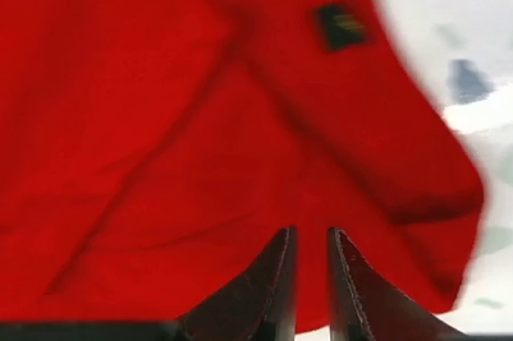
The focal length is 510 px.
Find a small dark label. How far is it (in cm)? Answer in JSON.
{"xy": [342, 24], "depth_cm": 17.1}
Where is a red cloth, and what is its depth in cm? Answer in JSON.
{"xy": [87, 56], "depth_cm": 18.6}
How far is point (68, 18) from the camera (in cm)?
18.2
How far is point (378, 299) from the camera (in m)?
0.093
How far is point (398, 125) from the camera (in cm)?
18.5
